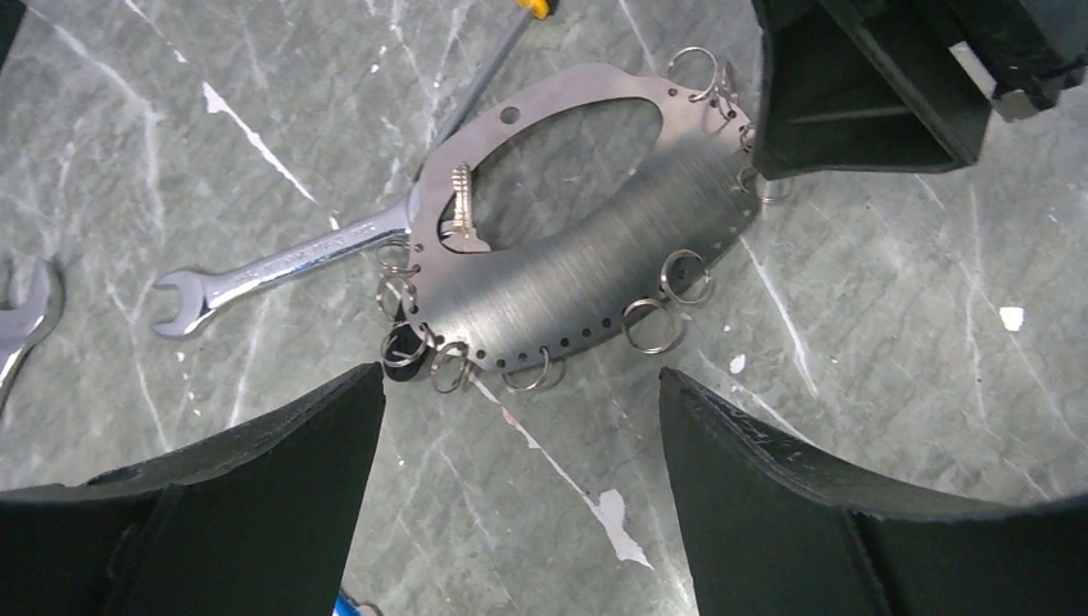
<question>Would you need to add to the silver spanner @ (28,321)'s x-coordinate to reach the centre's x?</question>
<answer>yes</answer>
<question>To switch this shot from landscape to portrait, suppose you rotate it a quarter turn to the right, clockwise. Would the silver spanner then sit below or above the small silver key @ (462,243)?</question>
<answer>above</answer>
